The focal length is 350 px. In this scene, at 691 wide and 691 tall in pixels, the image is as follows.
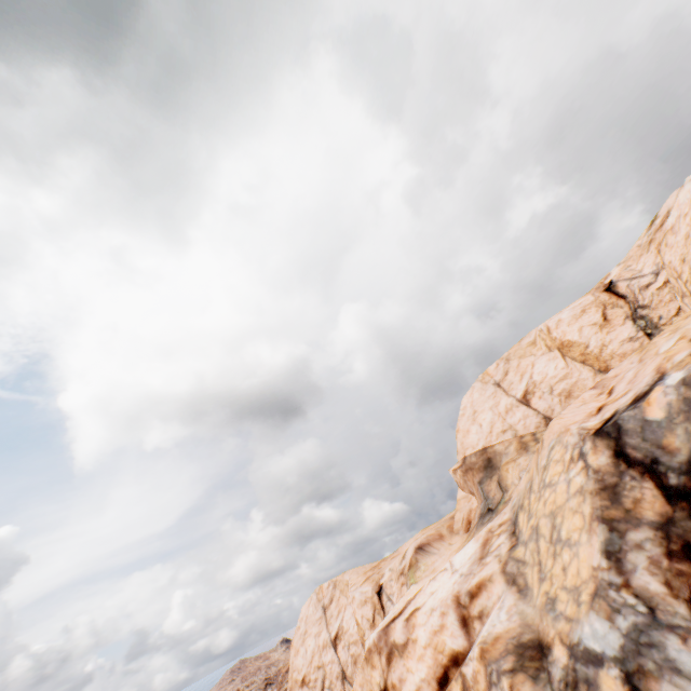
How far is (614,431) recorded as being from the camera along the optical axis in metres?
11.8

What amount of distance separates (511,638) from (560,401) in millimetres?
24291

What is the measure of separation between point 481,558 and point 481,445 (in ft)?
78.7

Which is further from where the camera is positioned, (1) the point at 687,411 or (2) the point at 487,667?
(2) the point at 487,667

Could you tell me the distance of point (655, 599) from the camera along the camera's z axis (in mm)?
8867

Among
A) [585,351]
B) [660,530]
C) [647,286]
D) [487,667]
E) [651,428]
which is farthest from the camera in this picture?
[585,351]

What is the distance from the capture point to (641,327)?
24.8 meters

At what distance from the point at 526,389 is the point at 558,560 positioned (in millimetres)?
26415

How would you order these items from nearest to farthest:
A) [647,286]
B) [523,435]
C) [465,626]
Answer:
[465,626] < [647,286] < [523,435]

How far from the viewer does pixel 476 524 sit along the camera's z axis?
104 feet

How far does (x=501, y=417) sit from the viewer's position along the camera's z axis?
36.8m

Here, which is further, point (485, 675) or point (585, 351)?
point (585, 351)

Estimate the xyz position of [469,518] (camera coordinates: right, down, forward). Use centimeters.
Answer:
(1240, 1738, 3466)

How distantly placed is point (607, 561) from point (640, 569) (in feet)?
2.44

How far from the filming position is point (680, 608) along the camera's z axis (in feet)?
27.8

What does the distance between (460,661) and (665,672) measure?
28.3 ft

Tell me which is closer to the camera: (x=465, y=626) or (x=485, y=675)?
(x=485, y=675)

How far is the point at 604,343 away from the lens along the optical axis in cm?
2720

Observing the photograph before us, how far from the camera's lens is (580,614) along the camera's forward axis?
10.2 metres

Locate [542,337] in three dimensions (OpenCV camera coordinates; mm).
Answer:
(19587, -805, 34344)

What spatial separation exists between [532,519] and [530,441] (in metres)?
18.2

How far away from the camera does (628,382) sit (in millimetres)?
13711

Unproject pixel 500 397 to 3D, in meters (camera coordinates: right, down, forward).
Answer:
(17.11, 5.78, 38.16)
